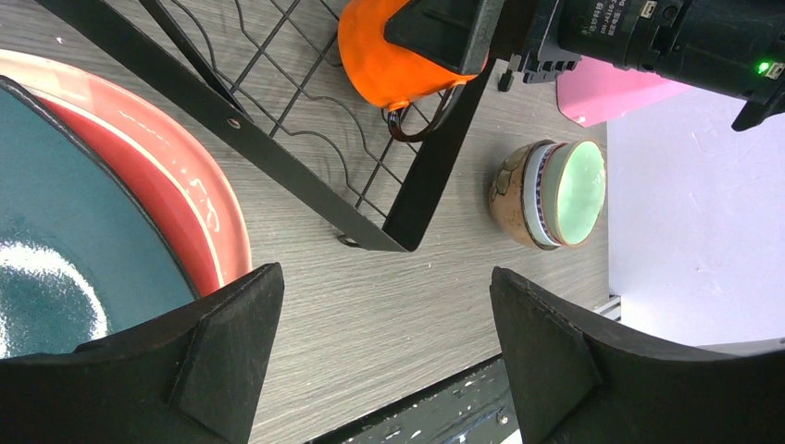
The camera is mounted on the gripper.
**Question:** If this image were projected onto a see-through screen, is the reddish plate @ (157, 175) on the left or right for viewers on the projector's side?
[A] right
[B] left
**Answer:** [B] left

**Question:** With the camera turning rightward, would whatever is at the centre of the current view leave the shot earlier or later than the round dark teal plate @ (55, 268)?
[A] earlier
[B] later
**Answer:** [B] later

